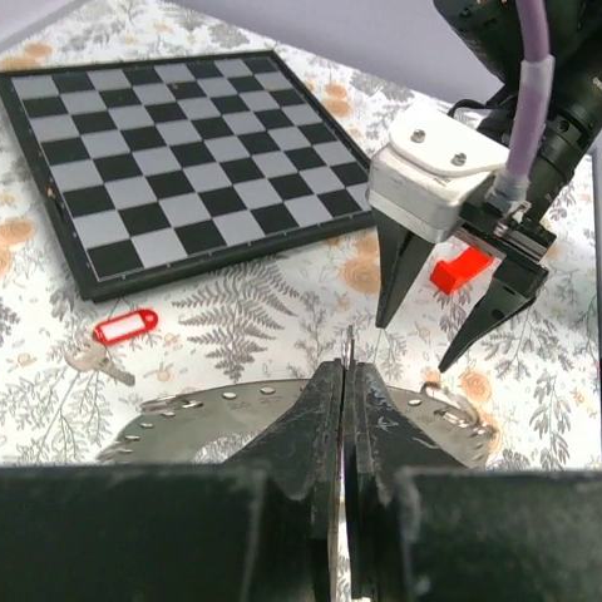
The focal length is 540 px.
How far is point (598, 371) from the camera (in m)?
0.50
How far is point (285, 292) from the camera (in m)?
0.47
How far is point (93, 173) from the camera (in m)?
0.48
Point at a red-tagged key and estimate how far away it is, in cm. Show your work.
Position in the image: (136, 322)
Opposite edges: (95, 337), (156, 316)
Size in the image = √((156 - 95)² + (337 - 316)²) = 65 px
Actual size ≈ 4.7 cm
Distance = focal length × actual size / size in the image = 540 × 4.7 / 65 = 39.0 cm
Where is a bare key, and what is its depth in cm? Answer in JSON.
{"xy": [88, 360], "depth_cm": 39.0}
